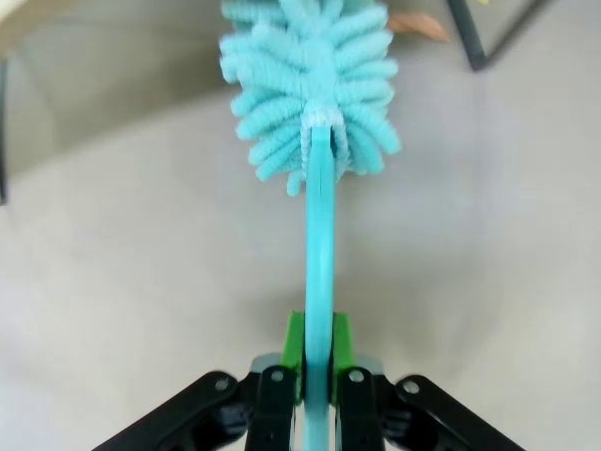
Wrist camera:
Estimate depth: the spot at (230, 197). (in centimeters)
22.1 centimeters
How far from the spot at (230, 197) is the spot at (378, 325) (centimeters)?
12.1 centimeters
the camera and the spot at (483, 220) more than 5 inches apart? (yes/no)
yes
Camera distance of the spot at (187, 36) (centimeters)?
21.7 centimeters
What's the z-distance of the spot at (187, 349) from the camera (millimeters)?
237 millimeters
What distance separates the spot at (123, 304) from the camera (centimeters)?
24.3 centimeters
